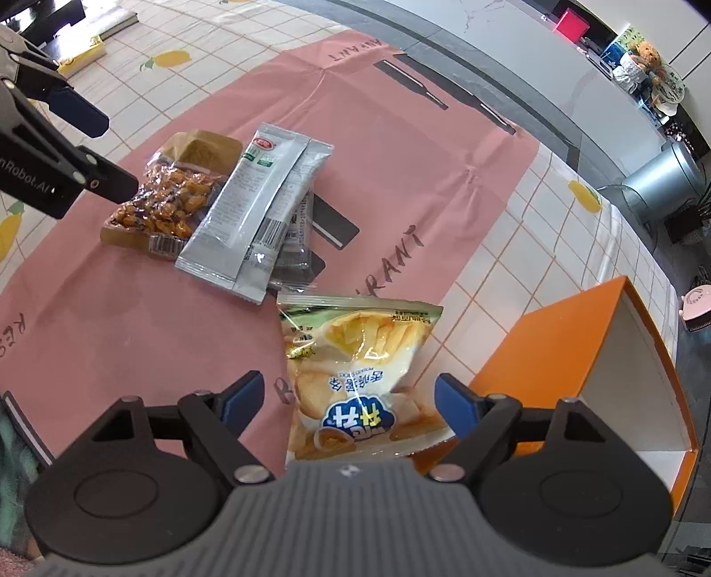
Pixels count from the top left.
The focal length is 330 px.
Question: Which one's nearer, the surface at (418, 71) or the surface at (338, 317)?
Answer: surface at (338, 317)

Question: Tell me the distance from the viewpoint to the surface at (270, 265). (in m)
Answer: 0.210

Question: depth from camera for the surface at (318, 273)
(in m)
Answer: 0.241

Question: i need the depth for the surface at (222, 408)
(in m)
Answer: 0.093

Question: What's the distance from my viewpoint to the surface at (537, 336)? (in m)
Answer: 0.210

